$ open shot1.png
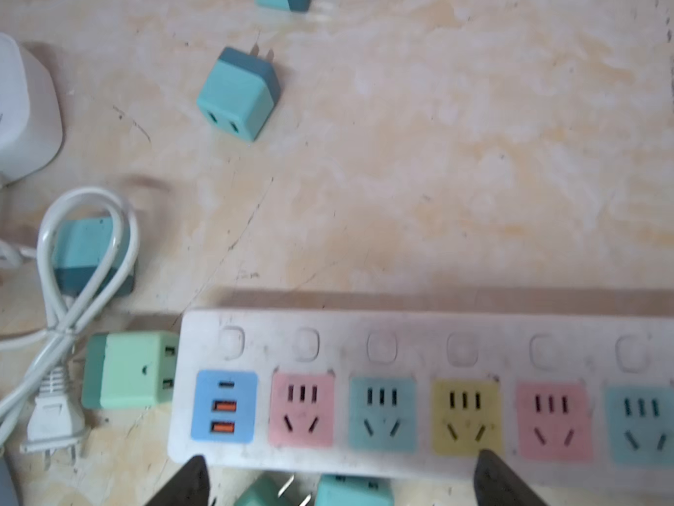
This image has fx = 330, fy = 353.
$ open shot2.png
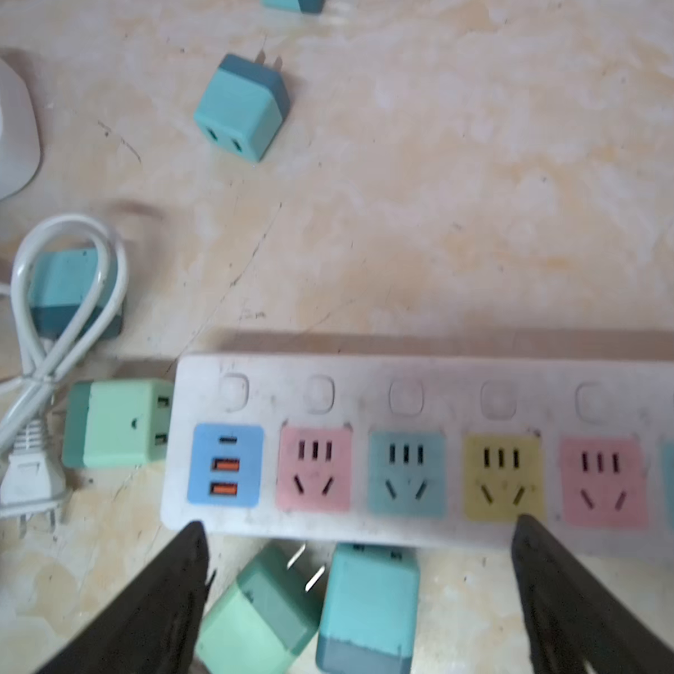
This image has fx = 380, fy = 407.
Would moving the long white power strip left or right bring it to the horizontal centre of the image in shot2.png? left
